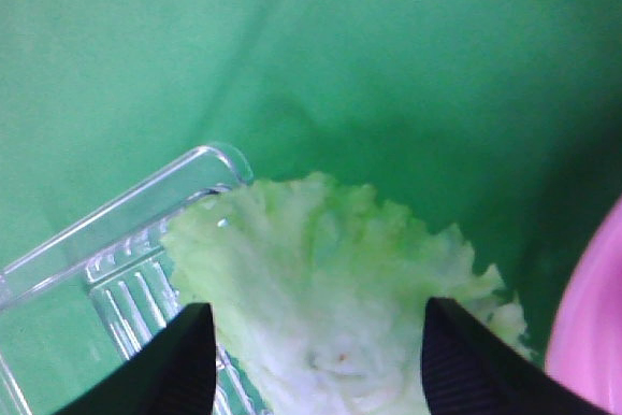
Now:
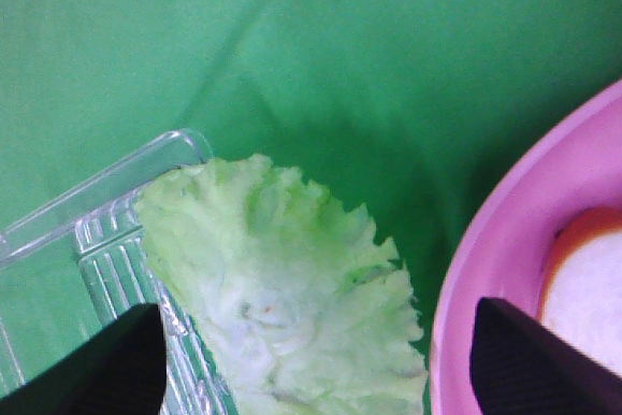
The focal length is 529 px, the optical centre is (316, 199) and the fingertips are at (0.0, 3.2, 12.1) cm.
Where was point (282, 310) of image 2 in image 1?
[361, 358]
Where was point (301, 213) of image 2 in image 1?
[376, 240]
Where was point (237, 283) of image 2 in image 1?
[301, 327]
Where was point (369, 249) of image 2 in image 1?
[466, 280]
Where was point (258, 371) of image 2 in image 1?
out of view
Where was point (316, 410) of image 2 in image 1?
out of view
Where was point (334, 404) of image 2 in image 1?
out of view
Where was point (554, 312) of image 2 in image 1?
out of view
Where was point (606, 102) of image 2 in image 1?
out of view
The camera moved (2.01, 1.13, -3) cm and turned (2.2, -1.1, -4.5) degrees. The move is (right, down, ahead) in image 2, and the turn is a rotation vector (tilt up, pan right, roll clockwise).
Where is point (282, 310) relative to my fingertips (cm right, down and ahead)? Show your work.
In image 1: (361, 358)
Lens distortion: small
Corrected for the turn = (361, 358) rotated by (-2.2, 1.1, 4.5) degrees = (358, 384)
Disparity in x = 358 - 282 = 76 px
Pixels from centre = 358 - 316 = 42 px
Depth = (focal length * move right - pixels from centre * move ahead) / disparity = (529 * 2.01 - 42 * (-3)) / 76 = (1063.29 - (-126)) / 76 = 1189.29 / 76 = 15.6 cm
Right of the camera = (x - centre x) * depth / focal length = (282 - 316) * 15.6 / 529 = -1.0 cm
Down from the camera = (y - centre y) * depth / focal length = (310 - 199) * 15.6 / 529 = 3.3 cm
From the fingertips = (right, down, depth) - fingertips = (-1.0, 3.3, 15.6) - (0.0, 3.2, 12.1) = (-1.0, 0.1, 3.5) cm
Between the fingers? no
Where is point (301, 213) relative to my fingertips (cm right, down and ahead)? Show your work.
In image 1: (376, 240)
Lens distortion: small
Corrected for the turn = (376, 240) rotated by (-2.2, 1.1, 4.5) degrees = (382, 266)
Disparity in x = 382 - 301 = 81 px
Pixels from centre = 382 - 316 = 66 px
Depth = (focal length * move right - pixels from centre * move ahead) / disparity = (529 * 2.01 - 66 * (-3)) / 81 = (1063.29 - (-198)) / 81 = 1261.29 / 81 = 15.6 cm
Right of the camera = (x - centre x) * depth / focal length = (301 - 316) * 15.6 / 529 = -0.4 cm
Down from the camera = (y - centre y) * depth / focal length = (213 - 199) * 15.6 / 529 = 0.4 cm
From the fingertips = (right, down, depth) - fingertips = (-0.4, 0.4, 15.6) - (0.0, 3.2, 12.1) = (-0.4, -2.8, 3.5) cm
Between the fingers? no
